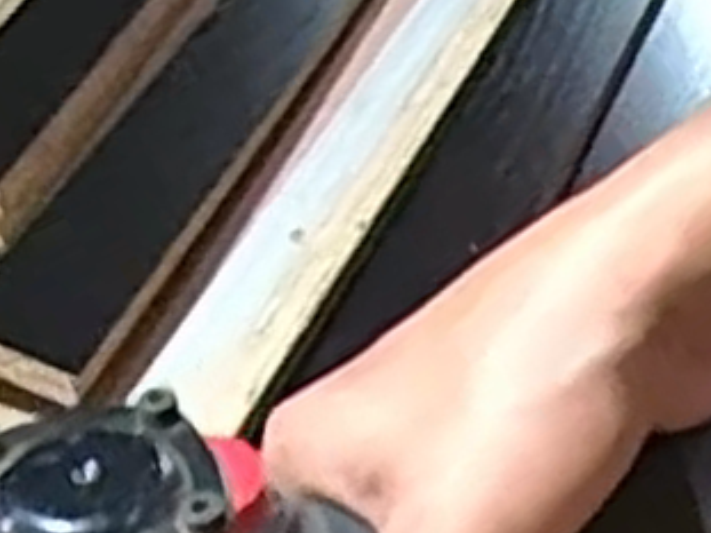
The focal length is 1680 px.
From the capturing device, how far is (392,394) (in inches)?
13.33

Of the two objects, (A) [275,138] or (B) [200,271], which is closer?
(B) [200,271]

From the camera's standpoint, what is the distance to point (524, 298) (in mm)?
327

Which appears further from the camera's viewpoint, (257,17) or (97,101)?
(257,17)

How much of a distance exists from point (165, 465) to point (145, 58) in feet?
1.460

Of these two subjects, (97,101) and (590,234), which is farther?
(97,101)

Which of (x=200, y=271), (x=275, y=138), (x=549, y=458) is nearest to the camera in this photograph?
(x=549, y=458)

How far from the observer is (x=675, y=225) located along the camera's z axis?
0.319 meters

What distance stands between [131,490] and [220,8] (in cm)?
50.9

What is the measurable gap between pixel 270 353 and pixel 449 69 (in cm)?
18.6

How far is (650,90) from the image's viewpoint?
848mm

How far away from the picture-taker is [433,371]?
0.333m

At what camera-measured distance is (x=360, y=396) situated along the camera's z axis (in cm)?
34.6

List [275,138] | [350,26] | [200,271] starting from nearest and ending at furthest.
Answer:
[200,271]
[275,138]
[350,26]

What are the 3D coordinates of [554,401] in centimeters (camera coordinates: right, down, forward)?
(3.7, 2.5, 31.2)

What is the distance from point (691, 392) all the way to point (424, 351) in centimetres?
5.5

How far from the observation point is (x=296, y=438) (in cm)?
35.1

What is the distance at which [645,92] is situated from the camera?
0.848 metres

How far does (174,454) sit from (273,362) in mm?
261

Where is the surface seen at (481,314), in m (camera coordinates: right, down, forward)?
(0.025, 0.009, 0.331)

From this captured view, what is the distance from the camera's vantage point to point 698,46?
0.858 meters

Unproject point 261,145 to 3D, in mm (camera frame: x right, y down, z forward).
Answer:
(-40, -52, 728)

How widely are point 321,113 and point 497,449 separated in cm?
44.8
